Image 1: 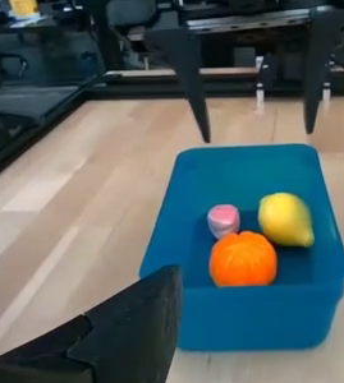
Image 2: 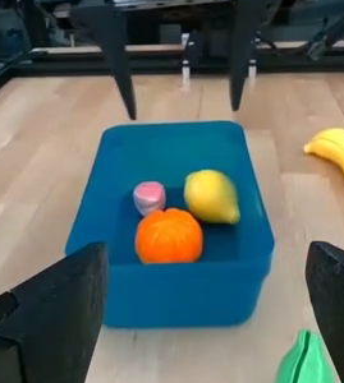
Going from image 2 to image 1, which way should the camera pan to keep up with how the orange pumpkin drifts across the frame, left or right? right
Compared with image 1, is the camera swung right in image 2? yes
